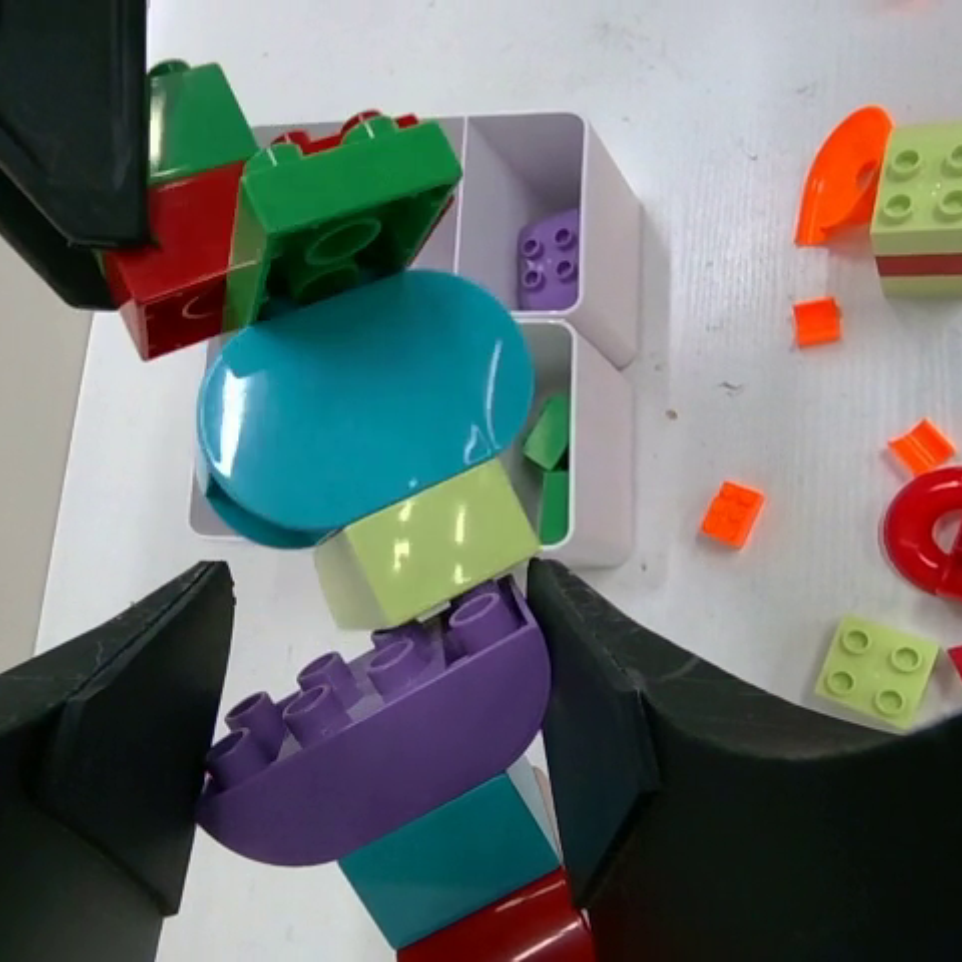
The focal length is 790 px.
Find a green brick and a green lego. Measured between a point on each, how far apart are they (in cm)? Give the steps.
Green brick: pixel (201, 131), depth ≈ 13.5 cm
Green lego: pixel (876, 670), depth ≈ 27.7 cm
Gap across the image ≈ 23.9 cm
Depth gap = 27.7 - 13.5 = 14.2 cm
Total distance = √(gap across the image² + depth gap²) = √(23.9² + 14.2²) = 27.8 cm
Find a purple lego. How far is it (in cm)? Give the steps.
Pixel: (391, 732)
Opposite edges: (198, 825), (544, 646)
Size in pixels = √((544 - 198)² + (825 - 646)²) = 390 px
Physical size ≈ 6.1 cm
Distance from the camera = focal length · physical size / size in pixels = 790 · 6.1 / 390 = 12.4 cm
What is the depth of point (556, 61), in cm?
43.2
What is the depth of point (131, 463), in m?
0.588
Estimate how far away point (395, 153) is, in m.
0.113
